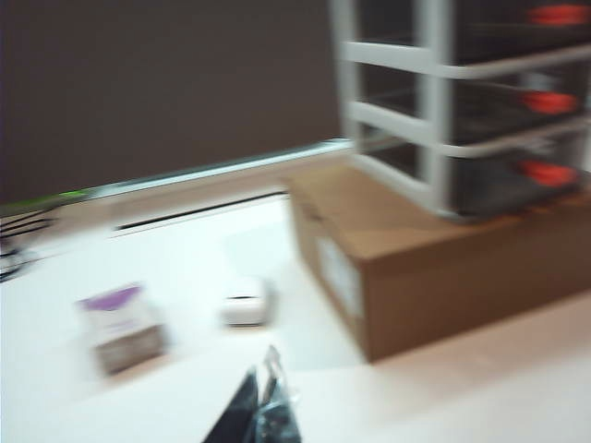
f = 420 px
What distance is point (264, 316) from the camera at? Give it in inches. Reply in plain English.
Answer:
From where the picture was taken, point (264, 316) is about 14.1 in away.
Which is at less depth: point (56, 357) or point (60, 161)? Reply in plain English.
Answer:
Looking at point (56, 357) and point (60, 161), the camera sits closer to point (56, 357).
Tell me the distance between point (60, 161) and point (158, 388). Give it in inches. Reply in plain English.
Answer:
The actual distance between point (60, 161) and point (158, 388) is close to 17.4 in.
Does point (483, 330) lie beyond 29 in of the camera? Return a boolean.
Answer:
false
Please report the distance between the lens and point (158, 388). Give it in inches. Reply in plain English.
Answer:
Along the camera's viewing axis, point (158, 388) is 12.3 in out.
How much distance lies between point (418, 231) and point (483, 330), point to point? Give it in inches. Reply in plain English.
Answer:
A straight line from point (418, 231) to point (483, 330) would be 4.1 in long.
